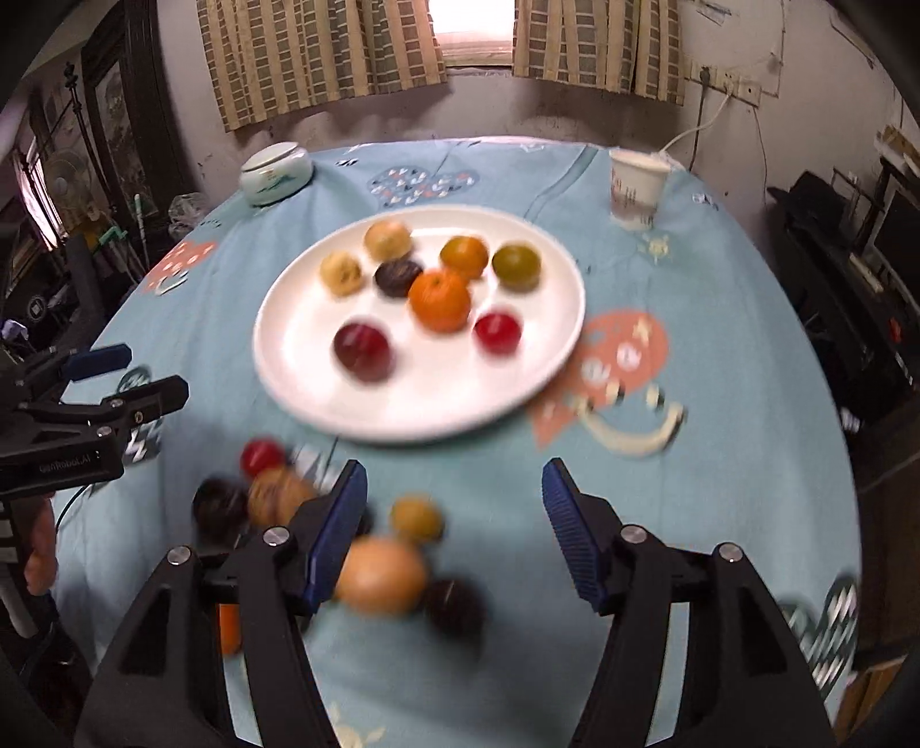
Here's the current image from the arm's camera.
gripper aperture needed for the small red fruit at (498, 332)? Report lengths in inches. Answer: 1.2in
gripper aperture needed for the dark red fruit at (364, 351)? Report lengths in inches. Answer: 1.4in
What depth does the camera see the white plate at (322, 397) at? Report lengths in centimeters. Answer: 23.2cm
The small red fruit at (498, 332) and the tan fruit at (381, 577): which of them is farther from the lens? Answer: The small red fruit
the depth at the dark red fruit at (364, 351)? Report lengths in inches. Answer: 8.5in
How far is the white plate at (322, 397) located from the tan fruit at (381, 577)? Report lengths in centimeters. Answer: 13.1cm
